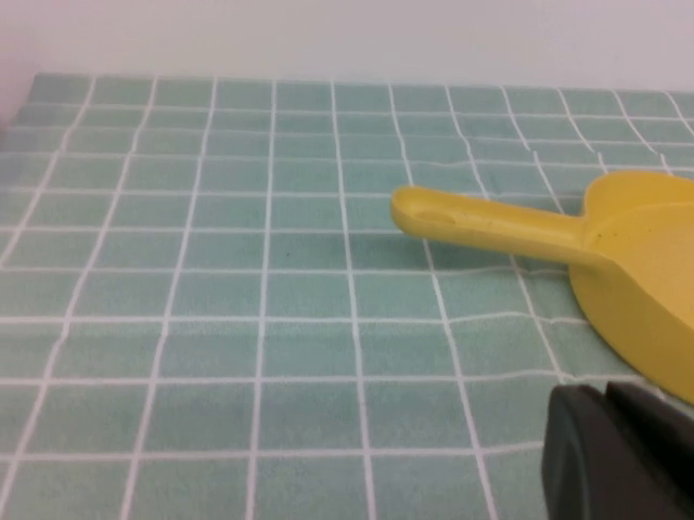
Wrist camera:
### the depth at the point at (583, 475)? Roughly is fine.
8 cm.

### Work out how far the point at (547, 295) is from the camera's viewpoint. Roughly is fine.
41 cm.

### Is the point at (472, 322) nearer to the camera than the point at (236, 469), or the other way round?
The point at (236, 469).

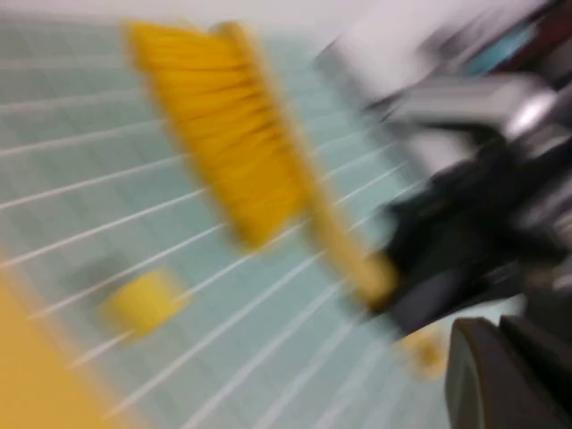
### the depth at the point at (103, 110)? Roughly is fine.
50 cm.

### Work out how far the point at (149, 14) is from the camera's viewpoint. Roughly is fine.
60 cm.

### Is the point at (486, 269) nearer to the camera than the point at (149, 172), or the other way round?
The point at (486, 269).

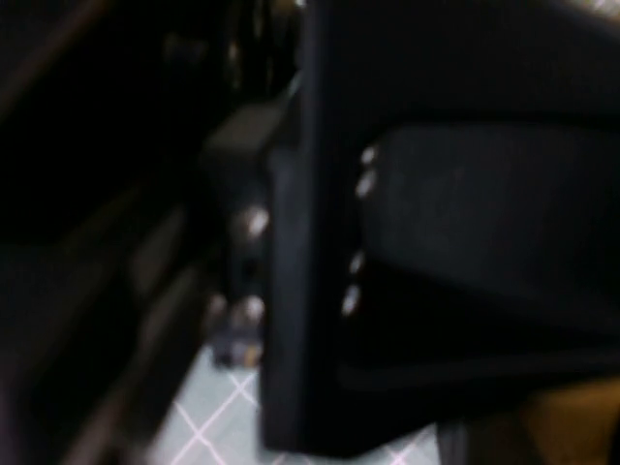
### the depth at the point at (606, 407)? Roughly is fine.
11 cm.

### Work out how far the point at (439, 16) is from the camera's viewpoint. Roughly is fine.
5 cm.

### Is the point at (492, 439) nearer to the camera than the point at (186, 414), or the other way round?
The point at (492, 439).

